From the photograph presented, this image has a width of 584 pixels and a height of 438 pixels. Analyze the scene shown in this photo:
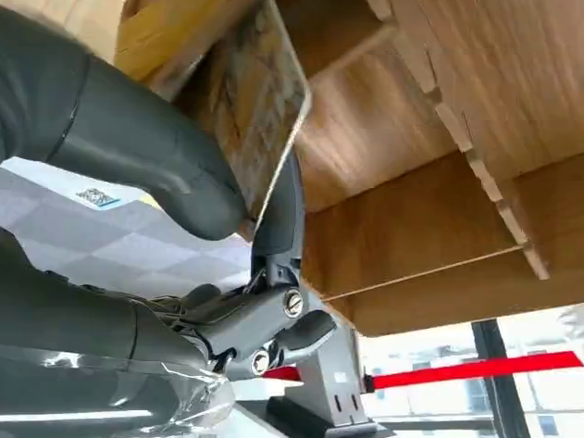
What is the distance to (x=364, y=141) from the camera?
0.210 m

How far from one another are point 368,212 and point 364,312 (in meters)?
0.061

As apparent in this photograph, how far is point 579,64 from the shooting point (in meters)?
0.167

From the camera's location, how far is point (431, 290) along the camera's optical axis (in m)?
0.227

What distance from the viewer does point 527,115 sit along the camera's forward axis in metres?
0.187

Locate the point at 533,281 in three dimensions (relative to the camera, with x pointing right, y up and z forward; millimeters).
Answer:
(116, -30, 200)

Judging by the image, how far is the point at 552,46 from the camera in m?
0.162

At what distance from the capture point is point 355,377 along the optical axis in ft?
4.429

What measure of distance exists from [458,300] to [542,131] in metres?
0.091

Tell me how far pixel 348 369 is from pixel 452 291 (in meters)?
1.211

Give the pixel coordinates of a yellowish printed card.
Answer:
[265,97]

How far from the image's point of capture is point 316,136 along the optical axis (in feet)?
0.686

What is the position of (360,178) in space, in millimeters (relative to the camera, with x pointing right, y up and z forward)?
(38, 23, 232)

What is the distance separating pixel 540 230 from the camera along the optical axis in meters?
0.204

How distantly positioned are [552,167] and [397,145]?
0.254 ft
